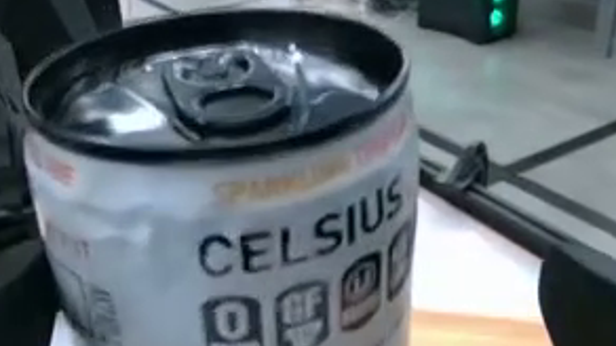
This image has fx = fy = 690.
Do you think the can located at (224,264) or the spot at pixel (574,138) is closer to the camera?
A) the can located at (224,264)
B) the spot at pixel (574,138)
A) the can located at (224,264)
Which would the camera see as farther away: the spot at pixel (195,26) or the spot at pixel (106,287)?
A) the spot at pixel (106,287)
B) the spot at pixel (195,26)
B) the spot at pixel (195,26)
what depth is the spot at pixel (494,102) at
A) 615.7 cm
B) 281.1 cm
B) 281.1 cm
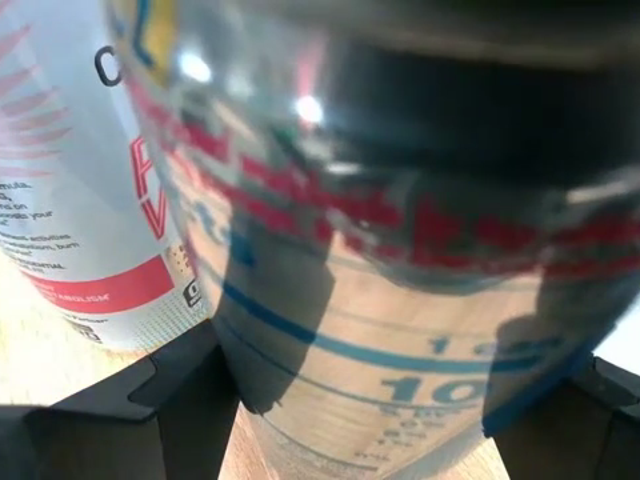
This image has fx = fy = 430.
Do you think the spot at pixel (498,415) or the can located at (402,267) is closer to the camera?
A) the spot at pixel (498,415)
B) the can located at (402,267)
B) the can located at (402,267)
what depth is the spot at pixel (64,148) at
A) 3.9 cm
B) 8.0 cm
B) 8.0 cm
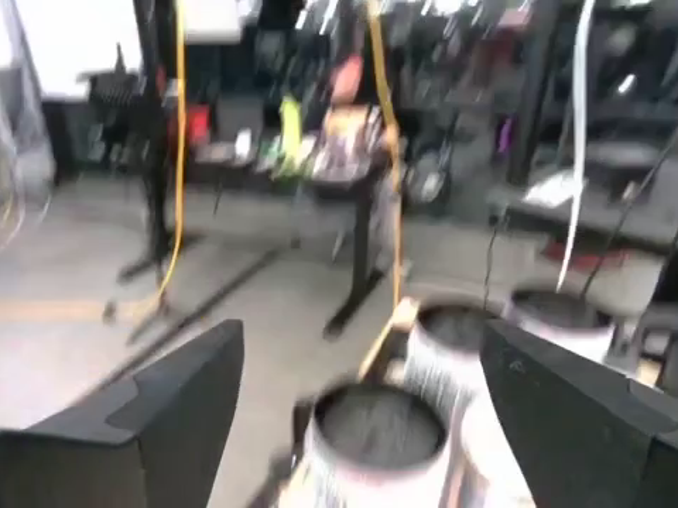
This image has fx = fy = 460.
Do you think the spot at pixel (257,481) or the spot at pixel (283,281) is closer to the camera?
A) the spot at pixel (283,281)
B) the spot at pixel (257,481)
B) the spot at pixel (257,481)
what depth is the spot at pixel (670,322) at
A) 58.1 cm
B) 117.2 cm
A) 58.1 cm
